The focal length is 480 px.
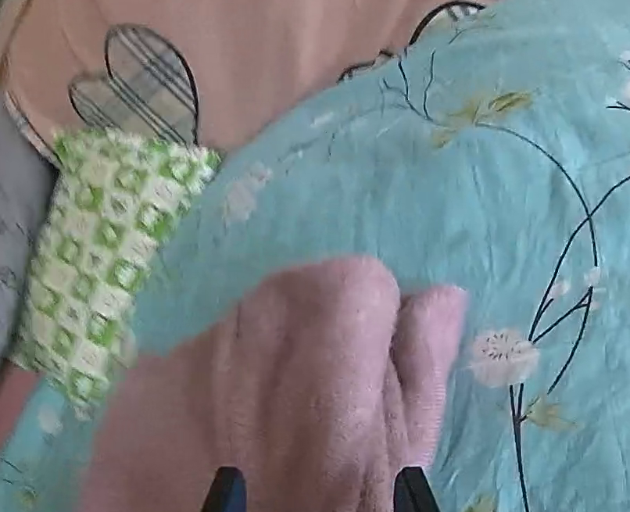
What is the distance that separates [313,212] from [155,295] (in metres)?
0.227

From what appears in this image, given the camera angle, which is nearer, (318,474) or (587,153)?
(318,474)

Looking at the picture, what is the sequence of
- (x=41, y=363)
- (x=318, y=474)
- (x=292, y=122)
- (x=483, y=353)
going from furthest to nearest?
(x=41, y=363)
(x=292, y=122)
(x=483, y=353)
(x=318, y=474)

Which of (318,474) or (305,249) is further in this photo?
(305,249)

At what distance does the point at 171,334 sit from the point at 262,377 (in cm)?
26.4

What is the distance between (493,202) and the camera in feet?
0.774

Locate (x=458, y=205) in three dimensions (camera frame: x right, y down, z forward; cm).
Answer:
(7.6, -2.9, 25.2)

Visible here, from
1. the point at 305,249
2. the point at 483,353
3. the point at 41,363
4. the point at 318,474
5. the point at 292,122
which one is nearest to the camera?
the point at 318,474

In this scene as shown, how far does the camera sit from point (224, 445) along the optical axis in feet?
0.606

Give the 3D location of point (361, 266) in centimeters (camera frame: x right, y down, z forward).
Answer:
(1.8, 0.4, 19.0)

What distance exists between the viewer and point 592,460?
134mm

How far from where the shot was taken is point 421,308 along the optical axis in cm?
20.2

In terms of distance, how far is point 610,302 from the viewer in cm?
16.8

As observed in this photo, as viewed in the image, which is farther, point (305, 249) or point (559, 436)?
point (305, 249)

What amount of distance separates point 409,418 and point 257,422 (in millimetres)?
59

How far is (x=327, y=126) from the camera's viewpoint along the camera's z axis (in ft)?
1.336

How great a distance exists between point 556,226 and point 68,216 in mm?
543

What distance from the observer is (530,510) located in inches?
5.40

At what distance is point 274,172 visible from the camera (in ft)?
1.402

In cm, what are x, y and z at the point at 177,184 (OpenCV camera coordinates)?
(-15.7, -8.7, 54.0)

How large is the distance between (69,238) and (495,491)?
1.810ft

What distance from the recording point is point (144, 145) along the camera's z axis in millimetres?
558
